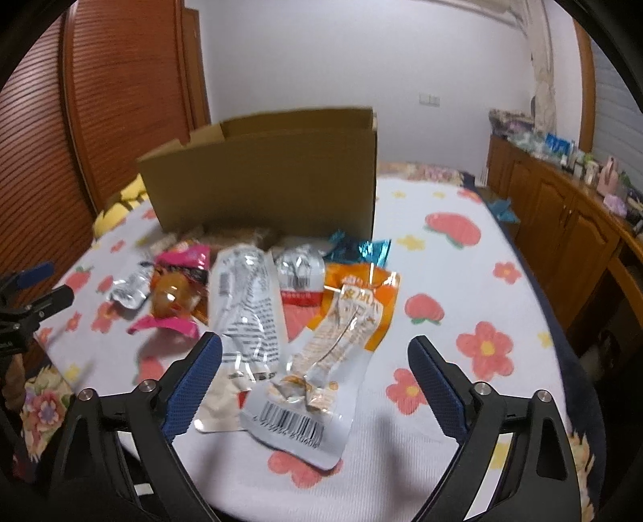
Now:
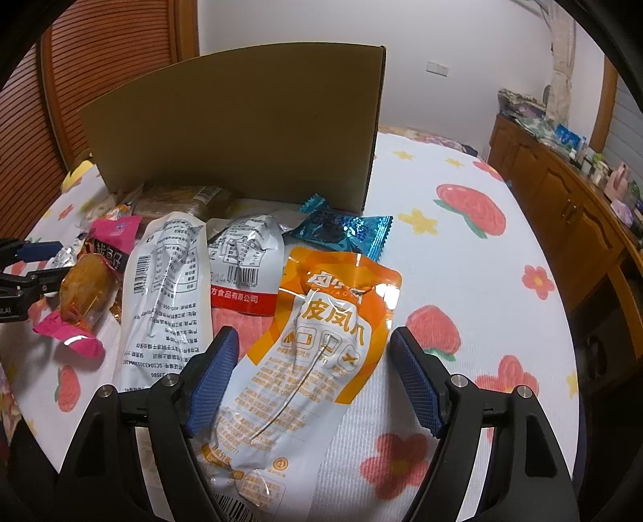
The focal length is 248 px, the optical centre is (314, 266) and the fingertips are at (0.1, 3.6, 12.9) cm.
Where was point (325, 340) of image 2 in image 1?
[356, 308]
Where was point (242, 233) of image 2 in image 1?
[294, 256]
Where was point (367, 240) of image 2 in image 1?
[376, 256]
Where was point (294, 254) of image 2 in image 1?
[330, 268]
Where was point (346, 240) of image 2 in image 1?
[362, 257]
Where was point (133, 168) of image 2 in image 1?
[190, 214]
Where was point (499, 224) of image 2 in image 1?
[475, 237]
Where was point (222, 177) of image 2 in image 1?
[267, 220]
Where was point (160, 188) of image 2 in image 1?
[221, 228]
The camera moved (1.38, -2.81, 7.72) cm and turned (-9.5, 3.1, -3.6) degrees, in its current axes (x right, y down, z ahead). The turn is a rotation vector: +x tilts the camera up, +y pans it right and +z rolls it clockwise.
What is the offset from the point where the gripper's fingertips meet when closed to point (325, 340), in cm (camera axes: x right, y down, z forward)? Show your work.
Same point in image 1: (356, 308)
Lens distortion: small
With the camera's turn undone = (356, 308) rotated by (9.5, -3.1, 3.6) degrees = (340, 268)
Disparity in y = 268 − 340 = -72 px
Pixels from centre = 268 − 266 = 2 px
Depth = (focal length × move down − pixels from centre × move ahead) / disparity = (248 × (-2.81) − 2 × 7.72) / (-72) = (-696.88 − 15.44) / (-72) = -712.32 / (-72) = 9.9 cm
Right of the camera = (x − centre x) × depth / focal length = (325 − 314) × 9.9 / 248 = 0.4 cm
Down from the camera = (y − centre y) × depth / focal length = (340 − 266) × 9.9 / 248 = 3.0 cm
From the fingertips = (right, down, depth) − fingertips = (0.4, 3.0, 9.9) − (0.1, 3.6, 12.9) = (0.3, -0.6, -3.0) cm
If I closed now, would that point be between the fingertips? maybe
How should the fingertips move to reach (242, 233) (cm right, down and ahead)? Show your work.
Same point in image 1: (294, 256)
Lens distortion: small
With the camera's turn undone = (294, 256) rotated by (9.5, -3.1, 3.6) degrees = (282, 212)
Disparity in x = 282 − 242 = 40 px
Pixels from centre = 282 − 314 = -32 px
Depth = (focal length × move right − pixels from centre × move ahead) / disparity = (248 × 1.38 − (-32) × 7.72) / 40 = (342.24 − (-247.04)) / 40 = 589.28 / 40 = 14.7 cm
Right of the camera ≈ -4.5 cm
Down from the camera ≈ -2.0 cm
From the fingertips = (right, down, depth) − fingertips = (-4.5, -2.0, 14.7) − (0.1, 3.6, 12.9) = (-4.6, -5.6, 1.8) cm
If I closed now, would that point be between the fingertips? no
